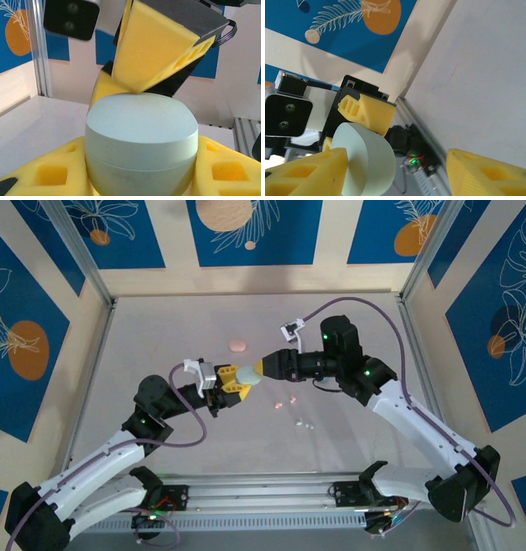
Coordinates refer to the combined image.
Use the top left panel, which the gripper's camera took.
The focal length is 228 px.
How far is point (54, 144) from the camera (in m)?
0.597
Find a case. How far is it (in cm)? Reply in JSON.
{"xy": [141, 143], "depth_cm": 6.6}
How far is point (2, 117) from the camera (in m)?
0.714
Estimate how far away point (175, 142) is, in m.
0.069
